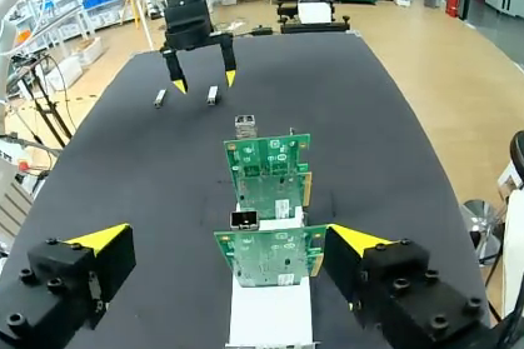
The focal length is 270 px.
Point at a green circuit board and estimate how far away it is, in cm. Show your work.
Position in the image: (270, 175)
Opposite edges: (233, 181), (311, 175)
Apparent size = sqrt((311 - 233)**2 + (181 - 175)**2) = 78 px
Physical size ~ 6.7 cm
Distance from the camera = focal length * physical size / apparent size = 270 * 6.7 / 78 = 23.2 cm
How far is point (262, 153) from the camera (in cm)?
20.2
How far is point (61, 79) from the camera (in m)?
2.542
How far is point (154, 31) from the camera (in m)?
3.178
